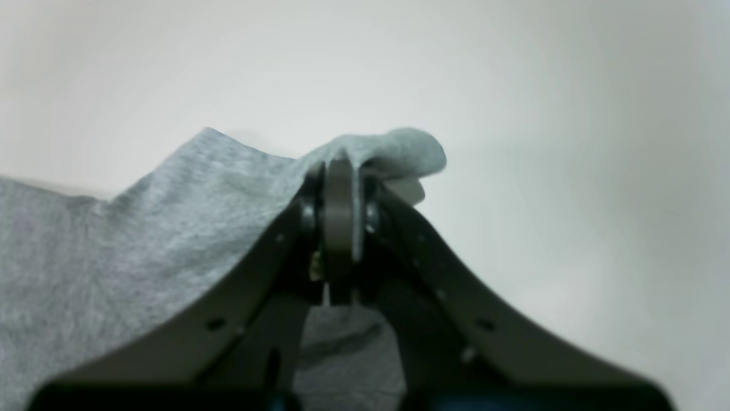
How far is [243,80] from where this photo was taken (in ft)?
0.652

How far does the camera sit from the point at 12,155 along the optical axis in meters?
0.195

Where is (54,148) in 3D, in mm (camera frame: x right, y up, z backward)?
(-178, 33, -195)

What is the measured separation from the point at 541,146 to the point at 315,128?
5.13 inches

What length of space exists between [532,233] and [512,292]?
34mm

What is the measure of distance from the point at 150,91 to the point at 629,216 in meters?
0.285

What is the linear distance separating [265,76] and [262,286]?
0.164 m

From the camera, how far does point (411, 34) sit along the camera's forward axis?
0.204 m

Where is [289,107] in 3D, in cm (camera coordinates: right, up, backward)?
(-4.3, 5.7, -19.6)

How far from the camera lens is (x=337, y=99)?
19.6 centimetres

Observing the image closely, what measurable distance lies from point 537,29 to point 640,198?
0.385 feet

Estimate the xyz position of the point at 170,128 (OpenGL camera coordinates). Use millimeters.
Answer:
(-111, 44, -196)

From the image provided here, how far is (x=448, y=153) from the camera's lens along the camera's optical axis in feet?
0.629

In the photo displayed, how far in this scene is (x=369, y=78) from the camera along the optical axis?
0.198 meters

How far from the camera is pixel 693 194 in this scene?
19.1cm

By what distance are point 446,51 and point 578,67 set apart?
81 millimetres

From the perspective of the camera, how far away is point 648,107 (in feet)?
0.653

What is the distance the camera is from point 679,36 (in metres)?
0.206
